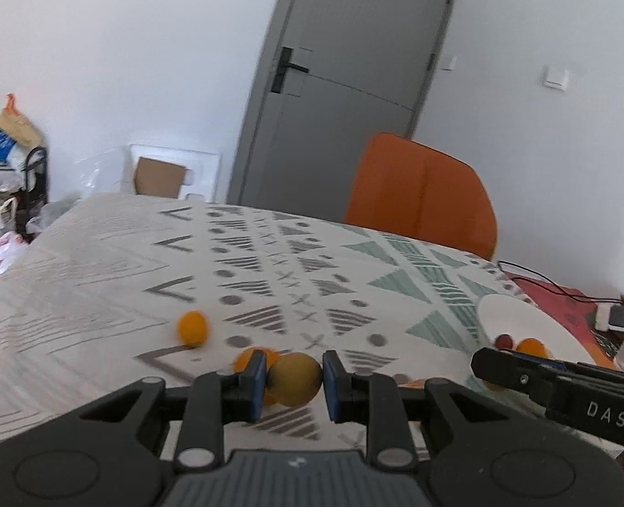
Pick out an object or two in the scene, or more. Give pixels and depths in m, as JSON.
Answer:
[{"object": "small orange fruit", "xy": [192, 327], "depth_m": 0.220}, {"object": "brown round fruit", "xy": [294, 379], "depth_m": 0.128}]

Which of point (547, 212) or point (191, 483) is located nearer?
point (191, 483)

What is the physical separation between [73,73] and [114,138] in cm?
43.0

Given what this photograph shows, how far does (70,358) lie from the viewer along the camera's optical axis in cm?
17.4

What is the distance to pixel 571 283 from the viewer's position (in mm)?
818

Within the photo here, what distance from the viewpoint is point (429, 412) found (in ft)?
0.287

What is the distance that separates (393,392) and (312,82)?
166.9 centimetres

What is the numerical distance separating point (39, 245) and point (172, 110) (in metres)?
1.385

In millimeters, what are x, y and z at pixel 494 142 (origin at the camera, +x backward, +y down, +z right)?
(-1195, -464, 747)

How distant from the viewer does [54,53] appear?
1.073m

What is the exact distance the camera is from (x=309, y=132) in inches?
64.12

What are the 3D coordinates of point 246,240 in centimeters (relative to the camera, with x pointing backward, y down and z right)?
(-39.6, -1.5, -7.7)

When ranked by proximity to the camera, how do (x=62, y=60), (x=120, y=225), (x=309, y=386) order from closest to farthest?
(x=309, y=386) < (x=120, y=225) < (x=62, y=60)

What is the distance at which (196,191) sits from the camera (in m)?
1.603

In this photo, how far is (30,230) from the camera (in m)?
1.157

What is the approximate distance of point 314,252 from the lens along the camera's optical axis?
41.6cm

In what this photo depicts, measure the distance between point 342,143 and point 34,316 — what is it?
5.462 feet

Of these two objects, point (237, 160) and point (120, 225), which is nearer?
point (120, 225)
